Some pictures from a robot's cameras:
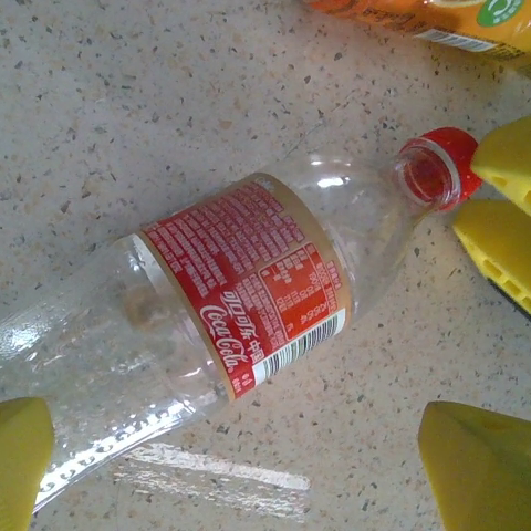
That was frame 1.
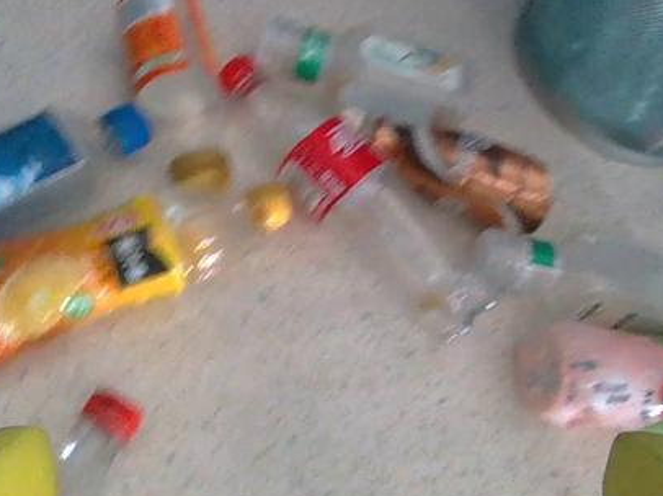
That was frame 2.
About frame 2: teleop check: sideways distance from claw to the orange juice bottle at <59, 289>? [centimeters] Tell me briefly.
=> About 14.1cm to the left.
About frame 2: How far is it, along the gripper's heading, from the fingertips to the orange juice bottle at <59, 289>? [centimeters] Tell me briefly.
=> 21.3cm in the pointing direction.
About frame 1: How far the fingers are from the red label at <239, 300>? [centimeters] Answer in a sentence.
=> Distance is 3.3cm.
